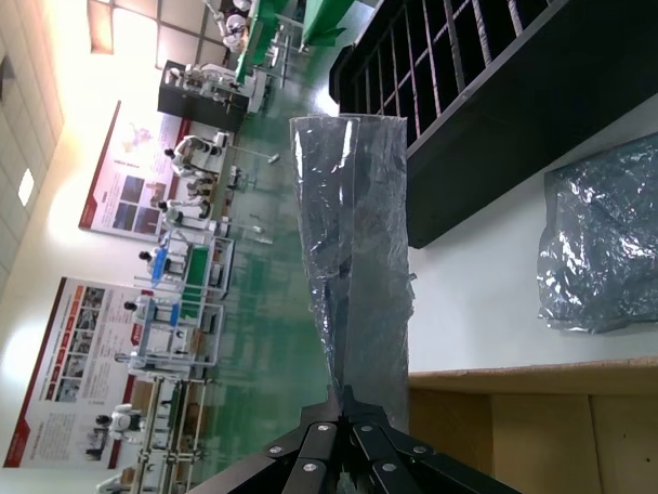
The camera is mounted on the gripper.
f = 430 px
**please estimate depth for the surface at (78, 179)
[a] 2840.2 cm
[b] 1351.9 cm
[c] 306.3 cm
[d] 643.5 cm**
d

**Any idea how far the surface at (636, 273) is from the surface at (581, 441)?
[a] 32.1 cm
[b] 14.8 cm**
b

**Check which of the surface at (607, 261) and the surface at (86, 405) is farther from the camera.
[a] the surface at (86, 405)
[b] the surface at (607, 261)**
a

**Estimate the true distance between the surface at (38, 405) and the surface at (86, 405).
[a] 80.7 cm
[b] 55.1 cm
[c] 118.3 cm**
b

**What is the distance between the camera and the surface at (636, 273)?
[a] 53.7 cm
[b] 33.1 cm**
b

